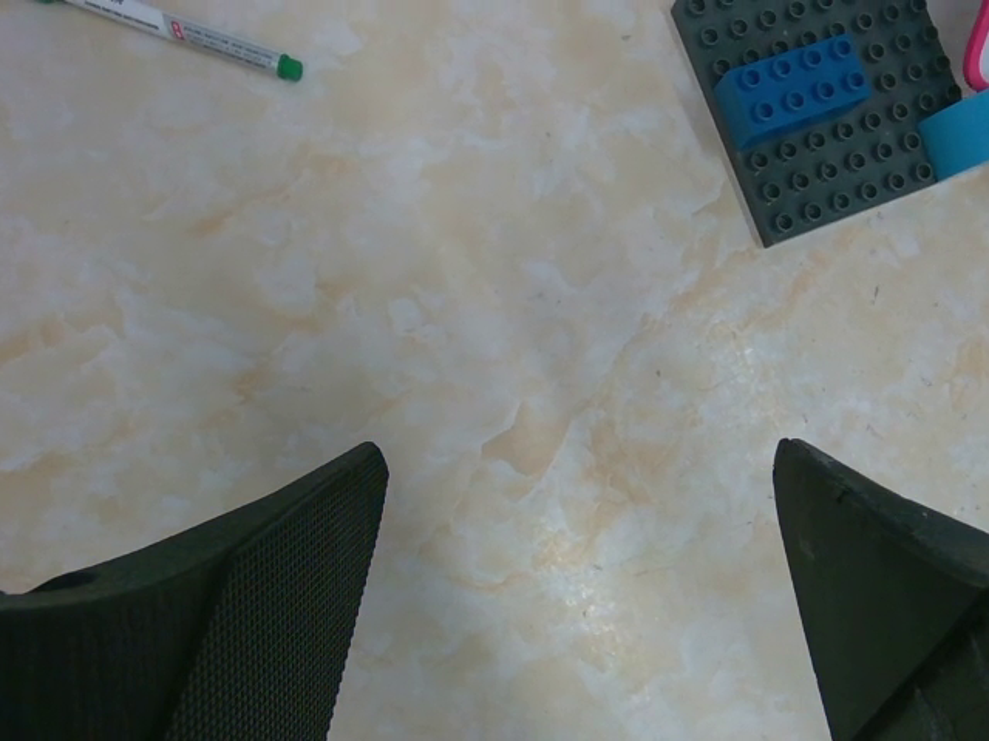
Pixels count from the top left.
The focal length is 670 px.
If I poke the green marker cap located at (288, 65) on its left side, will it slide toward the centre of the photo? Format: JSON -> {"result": "yes"}
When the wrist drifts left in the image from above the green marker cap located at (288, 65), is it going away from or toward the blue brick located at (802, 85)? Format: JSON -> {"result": "away from"}
